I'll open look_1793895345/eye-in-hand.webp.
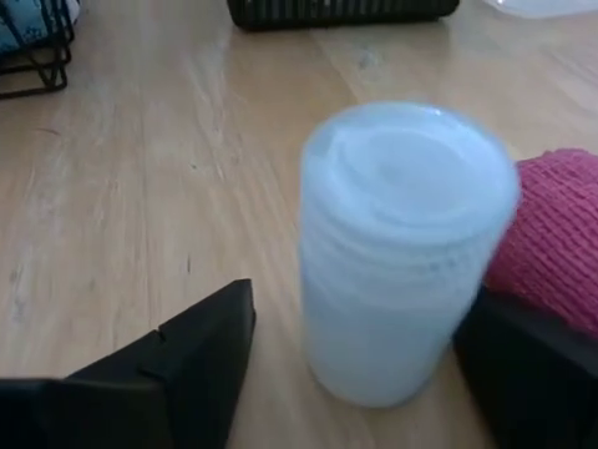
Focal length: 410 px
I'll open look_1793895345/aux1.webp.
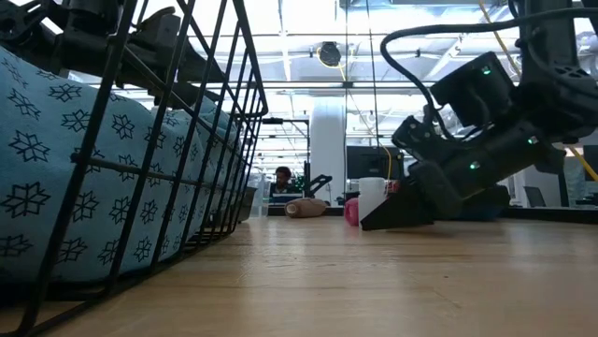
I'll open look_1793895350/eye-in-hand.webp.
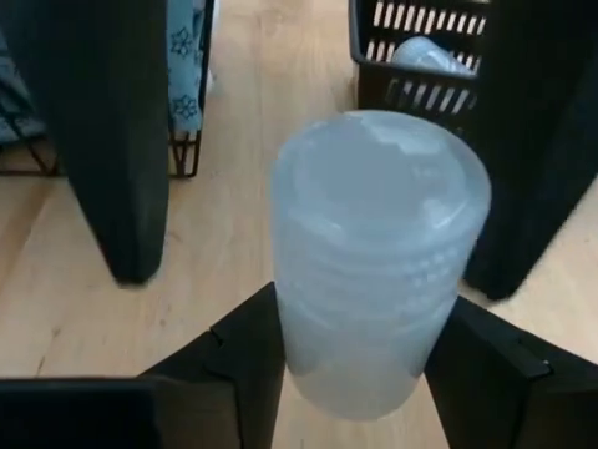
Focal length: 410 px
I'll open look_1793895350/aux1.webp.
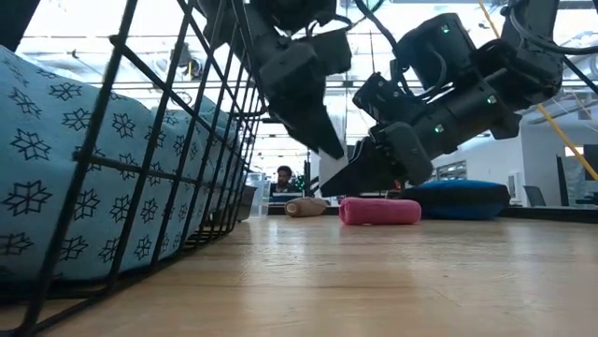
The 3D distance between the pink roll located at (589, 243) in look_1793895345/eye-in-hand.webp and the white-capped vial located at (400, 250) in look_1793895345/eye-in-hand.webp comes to 46 millimetres.
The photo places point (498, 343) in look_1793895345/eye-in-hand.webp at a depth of 80 millimetres.
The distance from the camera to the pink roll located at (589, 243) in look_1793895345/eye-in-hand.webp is 80 millimetres.
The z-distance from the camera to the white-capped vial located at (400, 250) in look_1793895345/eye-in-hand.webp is 64 millimetres.
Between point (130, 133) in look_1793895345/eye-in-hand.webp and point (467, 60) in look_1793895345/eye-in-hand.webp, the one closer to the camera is point (130, 133) in look_1793895345/eye-in-hand.webp.
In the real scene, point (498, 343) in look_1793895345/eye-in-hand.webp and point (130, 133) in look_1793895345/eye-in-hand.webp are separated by 141 millimetres, point to point.
